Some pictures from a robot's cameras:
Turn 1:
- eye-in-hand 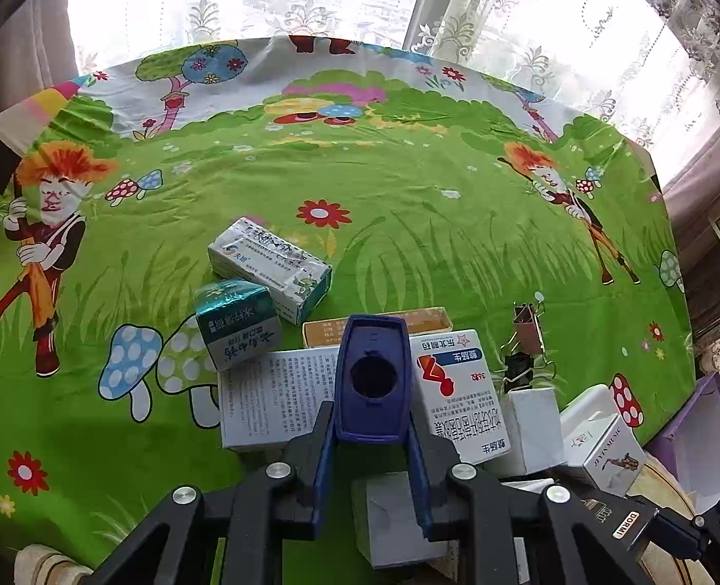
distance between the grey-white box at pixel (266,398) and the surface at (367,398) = 4.7 centimeters
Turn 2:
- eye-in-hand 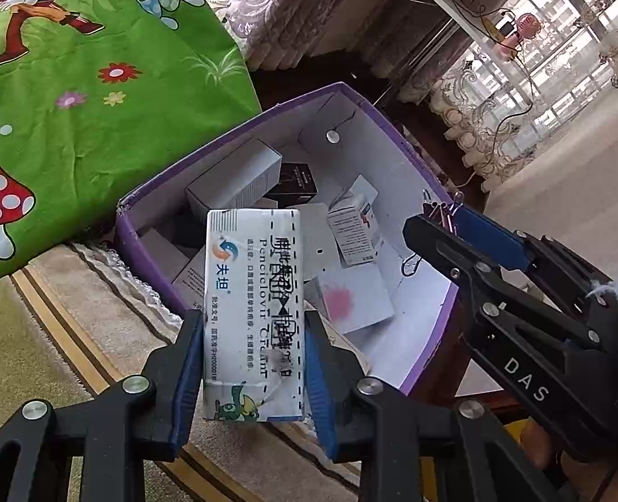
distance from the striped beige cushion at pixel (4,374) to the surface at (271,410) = 10.2 centimeters
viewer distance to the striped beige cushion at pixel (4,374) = 8.7 centimeters
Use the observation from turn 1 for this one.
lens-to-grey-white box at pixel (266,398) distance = 12.4 centimeters
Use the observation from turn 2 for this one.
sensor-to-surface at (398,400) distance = 7.6 centimeters
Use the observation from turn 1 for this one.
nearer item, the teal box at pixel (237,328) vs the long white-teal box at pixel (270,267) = the teal box
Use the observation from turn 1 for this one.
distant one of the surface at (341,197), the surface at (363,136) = the surface at (363,136)
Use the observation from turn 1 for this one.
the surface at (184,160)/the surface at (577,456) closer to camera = the surface at (577,456)
